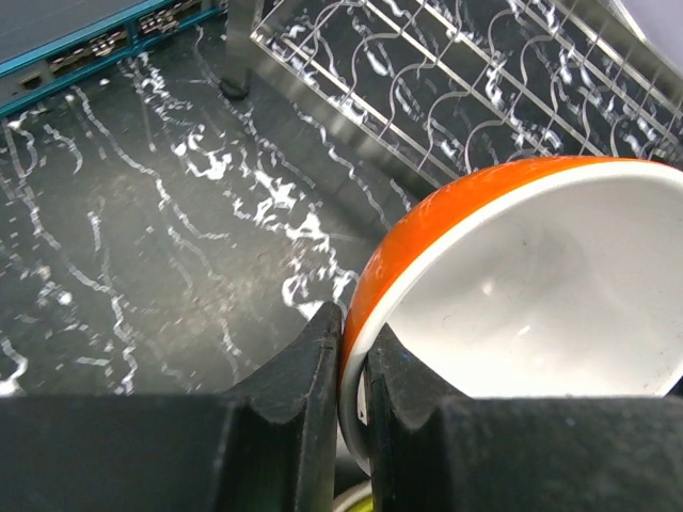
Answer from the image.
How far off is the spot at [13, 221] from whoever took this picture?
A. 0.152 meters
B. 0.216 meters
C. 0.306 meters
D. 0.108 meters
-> C
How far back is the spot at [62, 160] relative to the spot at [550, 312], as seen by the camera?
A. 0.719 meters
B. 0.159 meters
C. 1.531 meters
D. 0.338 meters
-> B
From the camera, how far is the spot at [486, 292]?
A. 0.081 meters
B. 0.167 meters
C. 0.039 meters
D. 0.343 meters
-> B
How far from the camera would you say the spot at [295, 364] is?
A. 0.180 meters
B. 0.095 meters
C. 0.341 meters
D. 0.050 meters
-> B
